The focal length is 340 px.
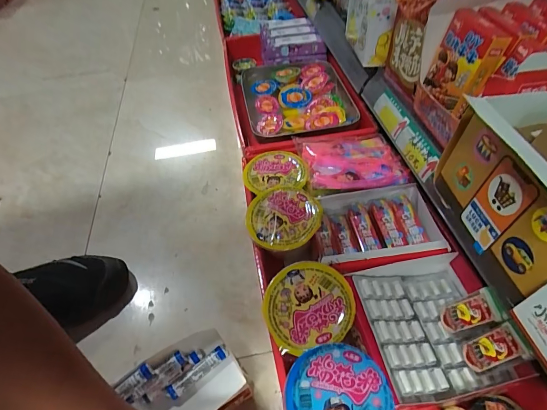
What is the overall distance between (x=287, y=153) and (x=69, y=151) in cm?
55.2

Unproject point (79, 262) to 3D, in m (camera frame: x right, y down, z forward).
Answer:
(-0.282, 0.084, 0.499)

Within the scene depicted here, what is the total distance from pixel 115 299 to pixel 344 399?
1.157ft

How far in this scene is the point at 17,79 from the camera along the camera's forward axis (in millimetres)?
1028

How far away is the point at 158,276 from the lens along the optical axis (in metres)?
0.534

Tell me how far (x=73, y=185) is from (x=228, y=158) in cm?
31.4

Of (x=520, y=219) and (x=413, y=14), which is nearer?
(x=520, y=219)

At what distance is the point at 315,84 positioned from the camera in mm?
700

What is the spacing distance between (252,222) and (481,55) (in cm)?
30.0

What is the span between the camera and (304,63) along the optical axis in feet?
2.506

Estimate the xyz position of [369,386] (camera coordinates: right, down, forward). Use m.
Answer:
(0.084, 0.159, 0.300)

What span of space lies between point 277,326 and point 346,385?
85 millimetres

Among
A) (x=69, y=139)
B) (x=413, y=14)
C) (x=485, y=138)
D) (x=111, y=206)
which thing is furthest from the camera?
(x=69, y=139)

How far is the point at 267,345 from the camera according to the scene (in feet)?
1.464

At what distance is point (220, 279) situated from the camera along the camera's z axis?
0.524 meters

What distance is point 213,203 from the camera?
2.062 ft

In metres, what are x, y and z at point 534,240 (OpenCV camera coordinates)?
(0.181, 0.025, 0.237)

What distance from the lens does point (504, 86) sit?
28.9cm

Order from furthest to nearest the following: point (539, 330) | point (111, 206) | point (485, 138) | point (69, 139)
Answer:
point (69, 139) → point (111, 206) → point (485, 138) → point (539, 330)

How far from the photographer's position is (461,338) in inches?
13.81

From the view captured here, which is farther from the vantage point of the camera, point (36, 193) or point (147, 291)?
point (36, 193)

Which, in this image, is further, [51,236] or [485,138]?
[51,236]

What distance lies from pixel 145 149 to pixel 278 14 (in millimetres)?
533
